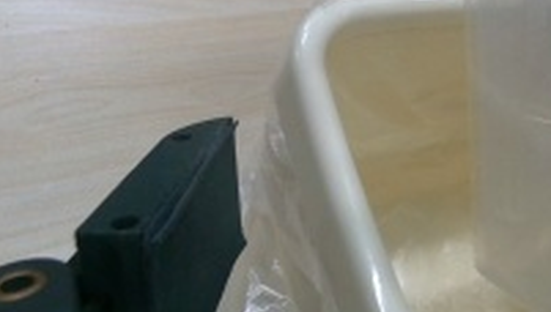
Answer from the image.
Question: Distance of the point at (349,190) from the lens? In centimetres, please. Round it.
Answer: 13

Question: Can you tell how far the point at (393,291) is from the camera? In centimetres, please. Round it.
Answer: 12

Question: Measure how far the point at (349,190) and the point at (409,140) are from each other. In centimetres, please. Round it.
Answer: 12

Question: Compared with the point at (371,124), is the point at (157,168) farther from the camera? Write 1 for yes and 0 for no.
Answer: 0

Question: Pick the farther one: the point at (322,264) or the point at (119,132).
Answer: point at (119,132)

